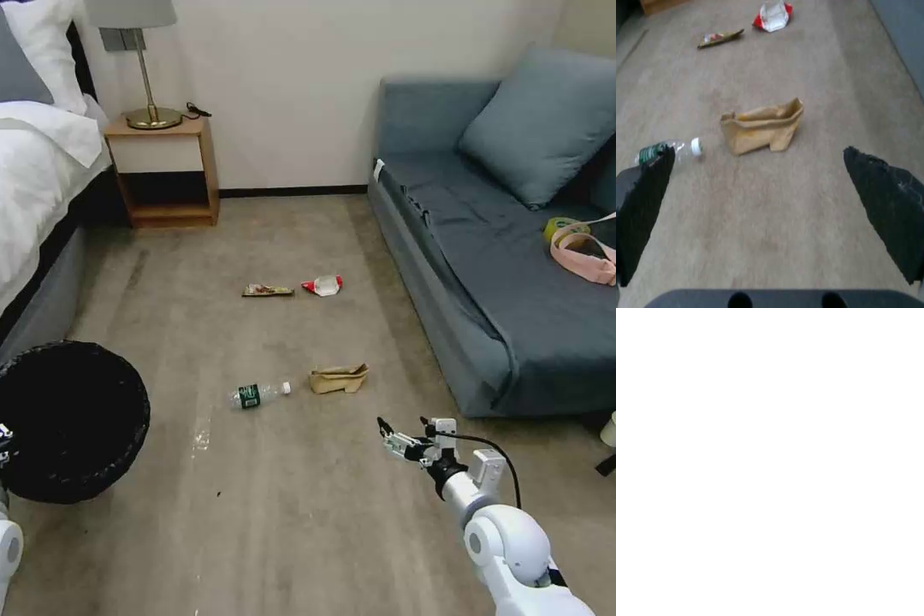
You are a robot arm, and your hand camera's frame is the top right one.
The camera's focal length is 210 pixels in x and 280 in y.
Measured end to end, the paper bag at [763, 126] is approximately 17 cm.
